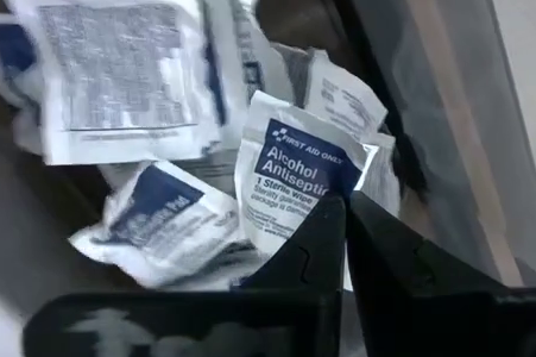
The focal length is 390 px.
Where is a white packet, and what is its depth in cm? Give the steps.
Location: (168, 229)
Edge pixels: (120, 191), (202, 268)
Span in pixels = sqrt((202 - 120)**2 + (268 - 191)**2) = 112 px
Actual span ~ 3.8 cm
Depth = focal length * actual span / span in pixels = 390 * 3.8 / 112 = 13.2 cm
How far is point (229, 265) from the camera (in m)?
0.137
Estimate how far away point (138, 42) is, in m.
0.099
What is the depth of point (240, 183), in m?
0.123
